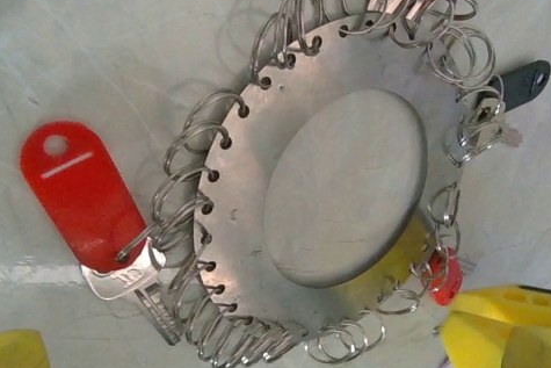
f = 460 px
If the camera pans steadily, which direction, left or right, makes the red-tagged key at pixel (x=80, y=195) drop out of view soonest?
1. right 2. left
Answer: 1
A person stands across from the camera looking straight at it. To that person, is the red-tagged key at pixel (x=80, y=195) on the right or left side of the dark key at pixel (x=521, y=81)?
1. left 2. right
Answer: 2
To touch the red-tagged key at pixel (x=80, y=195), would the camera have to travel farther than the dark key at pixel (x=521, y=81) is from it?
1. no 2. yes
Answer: 1
